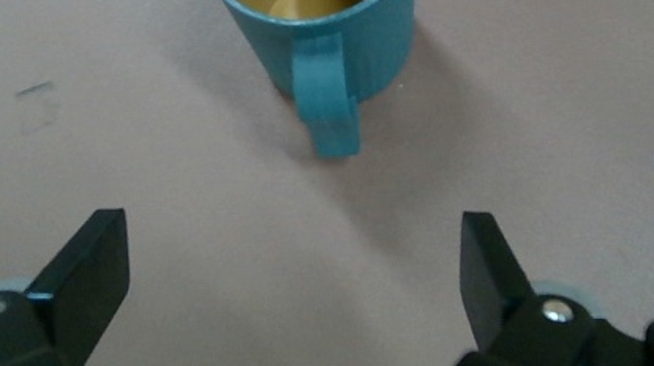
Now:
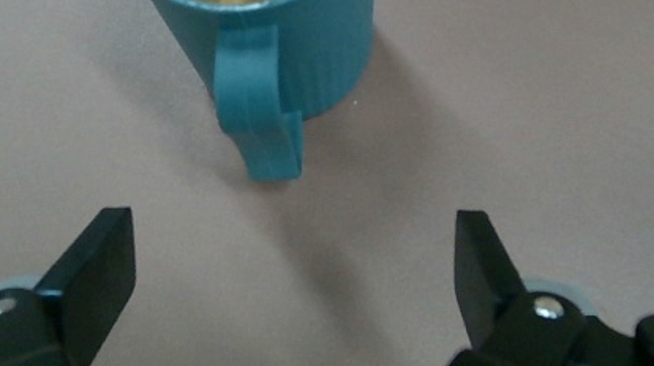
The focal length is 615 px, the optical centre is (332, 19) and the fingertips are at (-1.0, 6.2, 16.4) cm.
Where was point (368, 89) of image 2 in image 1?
[411, 73]
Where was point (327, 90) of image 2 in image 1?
[378, 77]
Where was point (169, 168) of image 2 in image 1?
[245, 149]
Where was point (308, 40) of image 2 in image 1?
[365, 41]
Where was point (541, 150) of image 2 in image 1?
[565, 120]
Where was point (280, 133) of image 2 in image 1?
[347, 121]
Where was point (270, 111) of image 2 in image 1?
[340, 105]
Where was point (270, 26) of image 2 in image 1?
[335, 33]
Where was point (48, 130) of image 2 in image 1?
[138, 121]
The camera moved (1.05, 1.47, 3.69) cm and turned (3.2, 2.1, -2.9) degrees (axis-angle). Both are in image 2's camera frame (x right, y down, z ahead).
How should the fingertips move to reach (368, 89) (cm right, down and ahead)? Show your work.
Match in image 1: (411, 73)
Lens distortion: small
Without the rotation = (411, 73) rotated by (-3.2, -2.1, 2.9) degrees = (385, 111)
Parallax in y = 111 - 89 = 22 px
Pixels from centre = 111 - 19 = 92 px
Depth = (focal length × move down - pixels from centre × move ahead) / parallax = (615 × 1.47 - 92 × 3.69) / 22 = (904.05 - 339.48) / 22 = 564.57 / 22 = 25.7 cm
Right of the camera = (x - centre x) × depth / focal length = (368 - 332) × 25.7 / 615 = 1.5 cm
Down from the camera = (y - centre y) × depth / focal length = (89 - 19) × 25.7 / 615 = 2.9 cm
Offset = (right, down, depth) - fingertips = (1.5, 2.9, 25.7) - (-1.0, 6.2, 16.4) = (2.5, -3.3, 9.3) cm
Between the fingers? no
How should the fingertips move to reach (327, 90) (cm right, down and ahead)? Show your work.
Match in image 1: (378, 77)
Lens distortion: small
Without the rotation = (378, 77) rotated by (-3.2, -2.1, 2.9) degrees = (352, 113)
Parallax in x = 352 - 327 = 25 px
Pixels from centre = 352 - 332 = 20 px
Depth = (focal length × move right - pixels from centre × move ahead) / parallax = (615 × 1.05 - 20 × 3.69) / 25 = (645.75 - 73.8) / 25 = 571.95 / 25 = 22.9 cm
Right of the camera = (x - centre x) × depth / focal length = (327 - 332) × 22.9 / 615 = -0.2 cm
Down from the camera = (y - centre y) × depth / focal length = (90 - 19) × 22.9 / 615 = 2.6 cm
Offset = (right, down, depth) - fingertips = (-0.2, 2.6, 22.9) - (-1.0, 6.2, 16.4) = (0.8, -3.6, 6.5) cm
Between the fingers? no
